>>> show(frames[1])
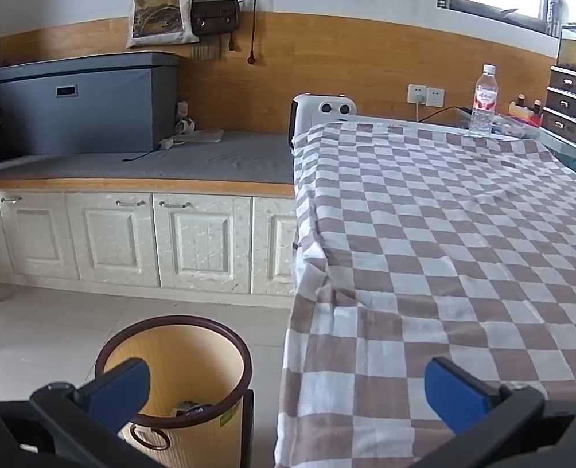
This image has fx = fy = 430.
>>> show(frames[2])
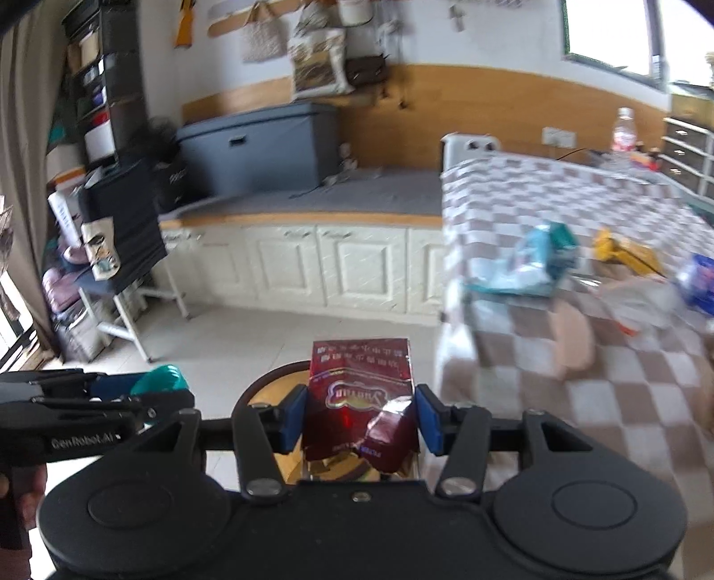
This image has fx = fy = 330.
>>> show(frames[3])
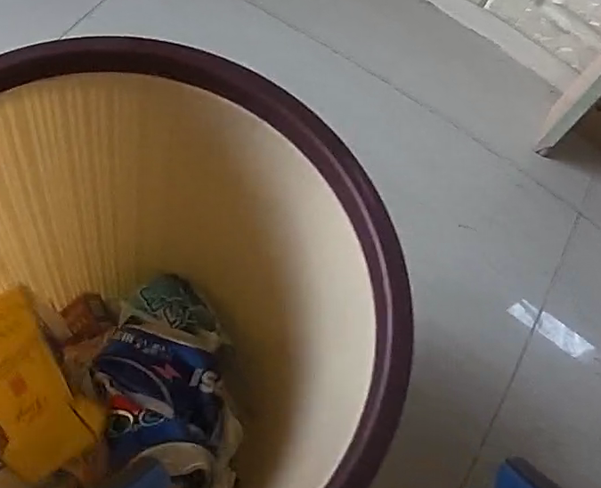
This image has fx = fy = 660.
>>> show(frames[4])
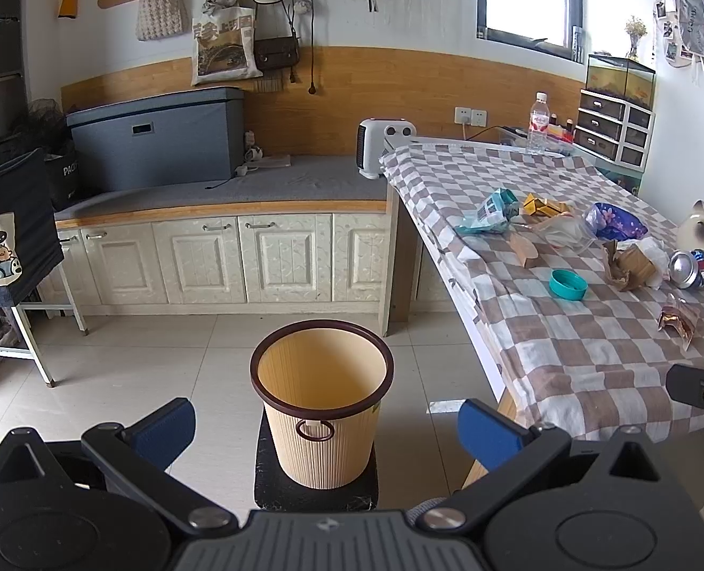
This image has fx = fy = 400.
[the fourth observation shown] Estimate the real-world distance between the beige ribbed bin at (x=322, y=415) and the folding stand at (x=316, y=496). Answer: about 0.9 ft
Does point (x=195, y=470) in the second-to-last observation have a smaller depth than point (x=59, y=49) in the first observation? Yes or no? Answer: yes
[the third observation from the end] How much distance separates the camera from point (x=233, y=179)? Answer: about 4.5 ft
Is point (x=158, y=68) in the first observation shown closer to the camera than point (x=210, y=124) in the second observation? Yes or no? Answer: no
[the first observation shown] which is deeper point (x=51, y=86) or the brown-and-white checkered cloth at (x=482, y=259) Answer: point (x=51, y=86)
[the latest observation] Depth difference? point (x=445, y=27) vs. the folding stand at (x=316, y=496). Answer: about 2.9 ft
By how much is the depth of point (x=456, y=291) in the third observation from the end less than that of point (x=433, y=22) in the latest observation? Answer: 4.1 ft
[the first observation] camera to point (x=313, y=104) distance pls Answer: about 4.7 ft
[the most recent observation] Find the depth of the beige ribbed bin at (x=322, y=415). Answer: about 1.9 ft
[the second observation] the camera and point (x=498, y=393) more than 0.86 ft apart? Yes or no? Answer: no
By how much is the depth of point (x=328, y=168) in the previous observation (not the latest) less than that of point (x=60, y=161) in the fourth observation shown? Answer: 3.2 ft
